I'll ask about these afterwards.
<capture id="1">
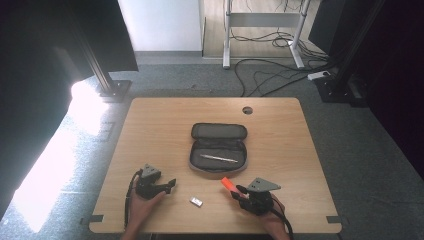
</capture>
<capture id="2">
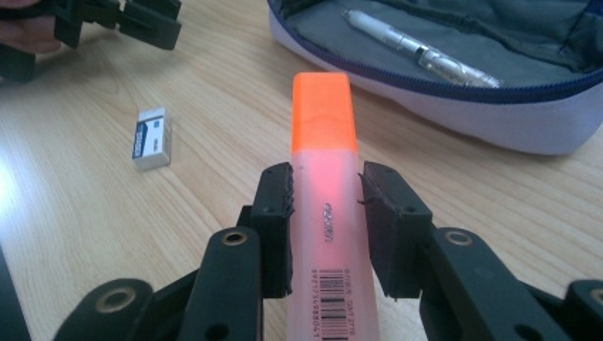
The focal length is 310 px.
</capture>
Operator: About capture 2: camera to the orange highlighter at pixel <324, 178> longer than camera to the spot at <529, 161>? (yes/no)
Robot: No
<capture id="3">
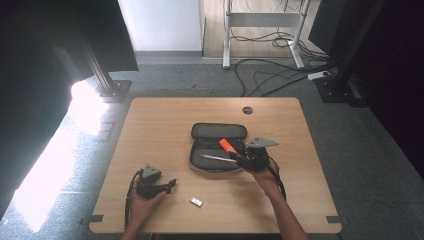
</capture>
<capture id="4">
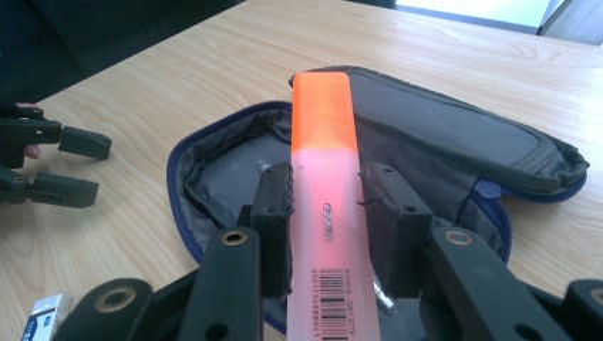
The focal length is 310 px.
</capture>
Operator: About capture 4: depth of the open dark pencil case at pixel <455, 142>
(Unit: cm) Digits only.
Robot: 19.4
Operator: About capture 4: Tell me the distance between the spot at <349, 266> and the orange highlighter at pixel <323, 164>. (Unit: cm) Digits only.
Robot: 2.9
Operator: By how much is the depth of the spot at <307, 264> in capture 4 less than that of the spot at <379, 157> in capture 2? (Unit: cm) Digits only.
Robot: 9.5
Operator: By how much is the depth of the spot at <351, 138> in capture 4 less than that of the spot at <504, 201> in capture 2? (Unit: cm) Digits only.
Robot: 5.1
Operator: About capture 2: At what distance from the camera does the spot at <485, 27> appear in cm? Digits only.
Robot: 21.4
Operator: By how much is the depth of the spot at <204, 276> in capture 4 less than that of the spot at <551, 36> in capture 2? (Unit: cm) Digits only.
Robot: 14.1
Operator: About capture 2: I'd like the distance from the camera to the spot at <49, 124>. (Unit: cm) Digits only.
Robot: 22.3
